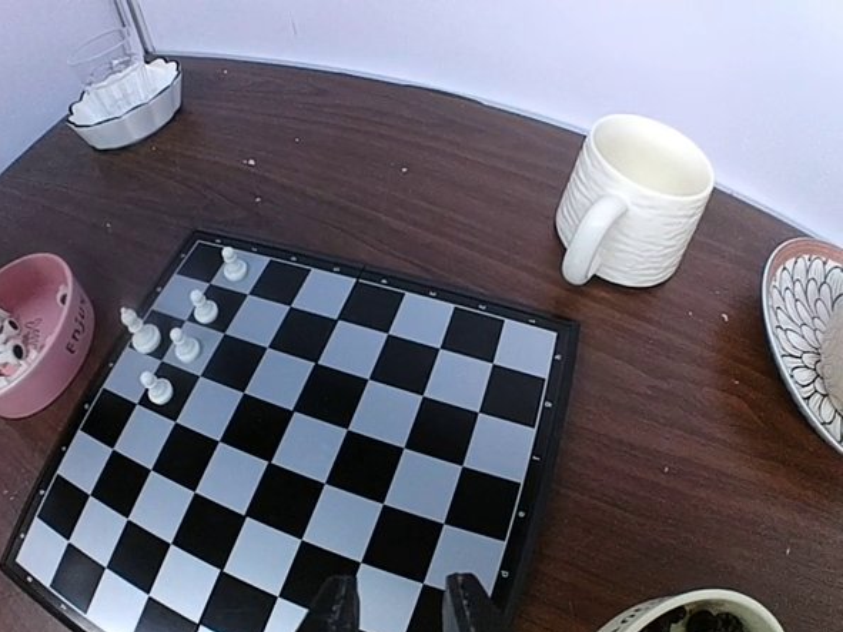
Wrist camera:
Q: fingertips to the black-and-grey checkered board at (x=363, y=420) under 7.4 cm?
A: No.
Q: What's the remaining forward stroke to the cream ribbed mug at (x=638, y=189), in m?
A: 0.203 m.
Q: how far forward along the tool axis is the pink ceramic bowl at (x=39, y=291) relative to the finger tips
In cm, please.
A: 25.1 cm.
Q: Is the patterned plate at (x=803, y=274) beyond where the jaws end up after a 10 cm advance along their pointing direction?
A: Yes.
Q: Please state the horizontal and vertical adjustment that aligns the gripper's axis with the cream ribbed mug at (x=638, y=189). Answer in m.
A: 0.141 m to the right, then 0.067 m up.
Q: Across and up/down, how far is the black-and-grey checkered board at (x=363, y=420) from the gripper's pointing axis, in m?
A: 0.019 m to the left, then 0.057 m down.
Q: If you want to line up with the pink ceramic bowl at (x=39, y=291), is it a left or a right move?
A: Left.
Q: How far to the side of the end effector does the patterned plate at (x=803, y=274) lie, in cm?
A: 33.6 cm to the right.
